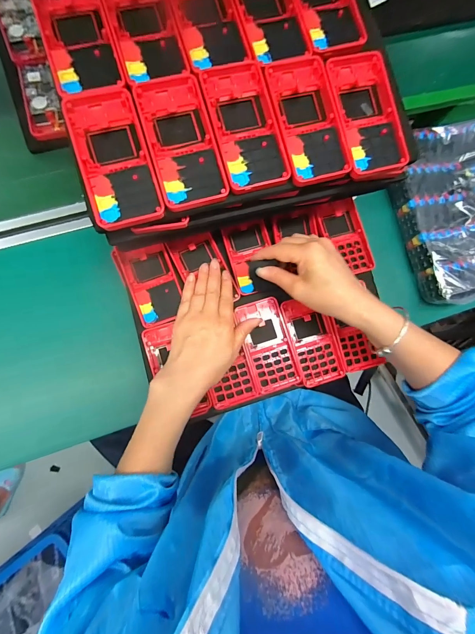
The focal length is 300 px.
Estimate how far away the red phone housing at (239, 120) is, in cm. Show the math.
Opposite edges: (227, 66), (263, 189)
Actual size ≈ 12.8 cm
Size in pixels = √((263 - 227)² + (189 - 66)²) = 128 px
Depth = focal length · actual size / size in pixels = 300 · 12.8 / 128 = 30.0 cm
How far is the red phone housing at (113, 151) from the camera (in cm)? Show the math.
Opposite edges: (94, 94), (132, 226)
Actual size ≈ 12.7 cm
Size in pixels = √((132 - 94)² + (226 - 94)²) = 137 px
Depth = focal length · actual size / size in pixels = 300 · 12.7 / 137 = 27.8 cm
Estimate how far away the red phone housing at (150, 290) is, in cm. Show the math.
Opposite edges: (137, 249), (167, 322)
Actual size ≈ 10.6 cm
Size in pixels = √((167 - 137)² + (322 - 249)²) = 79 px
Depth = focal length · actual size / size in pixels = 300 · 10.6 / 79 = 40.3 cm
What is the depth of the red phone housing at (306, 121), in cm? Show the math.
Opposite edges: (291, 59), (324, 182)
Actual size ≈ 12.9 cm
Size in pixels = √((324 - 291)² + (182 - 59)²) = 127 px
Depth = focal length · actual size / size in pixels = 300 · 12.9 / 127 = 30.5 cm
